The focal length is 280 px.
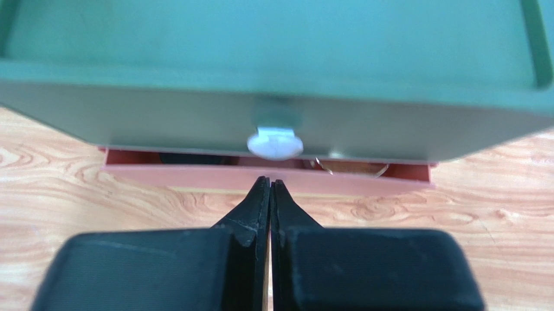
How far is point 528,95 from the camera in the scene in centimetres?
8.9

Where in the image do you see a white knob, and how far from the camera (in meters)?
[275,144], 0.112 meters

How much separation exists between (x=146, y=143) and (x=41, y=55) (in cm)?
5.8

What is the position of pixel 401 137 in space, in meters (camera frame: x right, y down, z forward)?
(0.053, -0.007, 0.115)

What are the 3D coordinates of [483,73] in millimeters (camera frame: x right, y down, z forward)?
(71, -27, 93)

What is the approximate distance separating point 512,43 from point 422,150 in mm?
53

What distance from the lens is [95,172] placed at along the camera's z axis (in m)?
0.284

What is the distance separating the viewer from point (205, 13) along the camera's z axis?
3.64 inches

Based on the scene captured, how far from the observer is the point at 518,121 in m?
0.095

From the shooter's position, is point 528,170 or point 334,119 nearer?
point 334,119

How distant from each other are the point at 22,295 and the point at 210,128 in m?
0.281

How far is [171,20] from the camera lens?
90 mm

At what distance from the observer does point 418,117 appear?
0.094 m

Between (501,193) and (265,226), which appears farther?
(501,193)

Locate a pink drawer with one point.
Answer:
(195, 176)

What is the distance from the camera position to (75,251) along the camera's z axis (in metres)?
0.033

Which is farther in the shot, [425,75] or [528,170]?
[528,170]

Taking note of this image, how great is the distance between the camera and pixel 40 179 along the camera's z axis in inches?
11.00

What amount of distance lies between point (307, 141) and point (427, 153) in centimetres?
6.3
